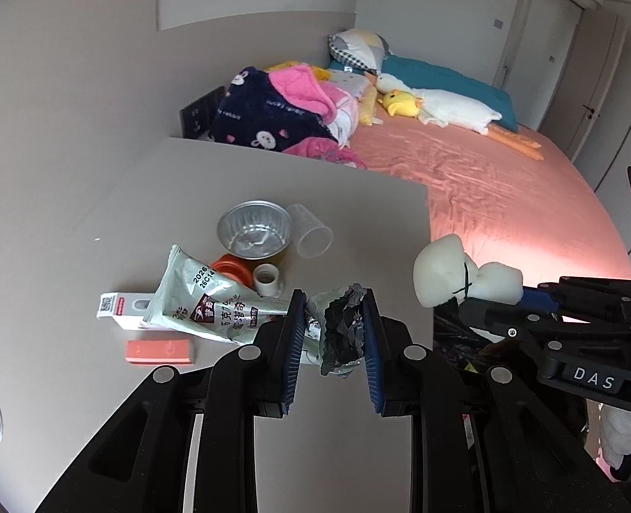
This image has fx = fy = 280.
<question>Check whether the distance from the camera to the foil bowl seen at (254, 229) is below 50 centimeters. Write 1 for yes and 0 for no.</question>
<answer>1</answer>
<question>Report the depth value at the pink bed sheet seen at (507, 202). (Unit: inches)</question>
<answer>36 inches</answer>
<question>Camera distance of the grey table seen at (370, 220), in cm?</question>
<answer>36 centimeters</answer>
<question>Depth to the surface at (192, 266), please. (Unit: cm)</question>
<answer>15 centimeters</answer>
